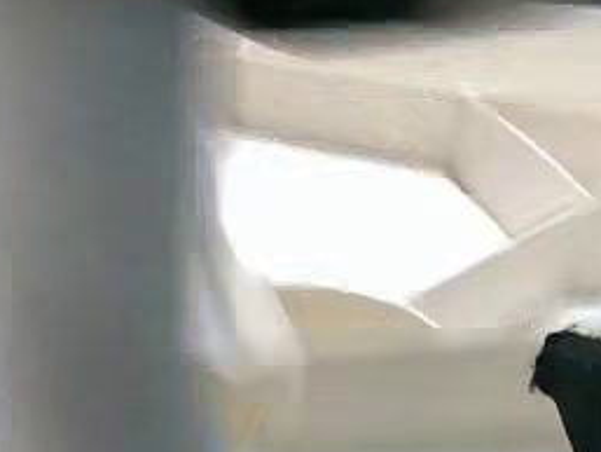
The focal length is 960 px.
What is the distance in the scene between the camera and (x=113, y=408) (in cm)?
13.8

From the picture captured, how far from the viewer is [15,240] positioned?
126mm

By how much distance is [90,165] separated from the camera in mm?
119

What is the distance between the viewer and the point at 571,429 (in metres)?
0.104

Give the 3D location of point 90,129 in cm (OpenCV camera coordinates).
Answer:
(-2.6, -1.2, 11.7)

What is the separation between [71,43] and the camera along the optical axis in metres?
0.112

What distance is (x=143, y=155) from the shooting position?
121mm

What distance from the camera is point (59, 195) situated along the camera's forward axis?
122 mm

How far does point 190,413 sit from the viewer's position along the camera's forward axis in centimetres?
14.6

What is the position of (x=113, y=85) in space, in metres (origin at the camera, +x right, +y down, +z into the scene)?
(-0.023, -0.017, 0.114)

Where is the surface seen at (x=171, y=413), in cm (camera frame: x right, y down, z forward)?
(-2.0, 2.8, 14.3)

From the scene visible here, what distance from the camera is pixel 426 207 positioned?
377mm
